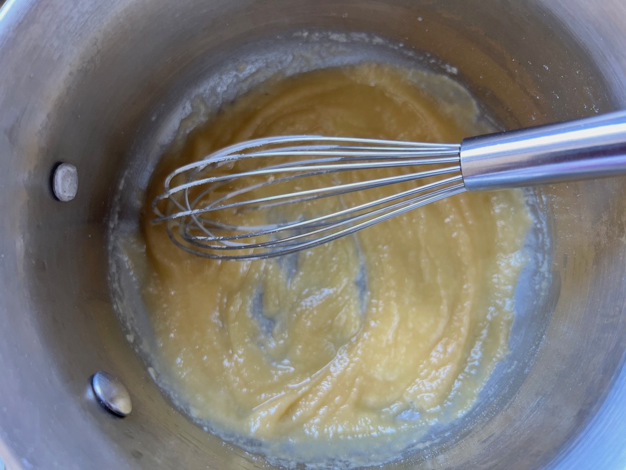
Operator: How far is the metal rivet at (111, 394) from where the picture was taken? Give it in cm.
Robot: 17.9 cm
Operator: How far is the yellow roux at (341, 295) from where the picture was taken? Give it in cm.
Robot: 22.0 cm
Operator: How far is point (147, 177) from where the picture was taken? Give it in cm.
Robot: 21.8 cm
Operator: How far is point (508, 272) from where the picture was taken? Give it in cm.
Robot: 21.5 cm
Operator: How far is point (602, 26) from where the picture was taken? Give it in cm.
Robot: 16.7 cm
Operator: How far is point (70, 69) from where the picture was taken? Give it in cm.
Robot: 16.8 cm
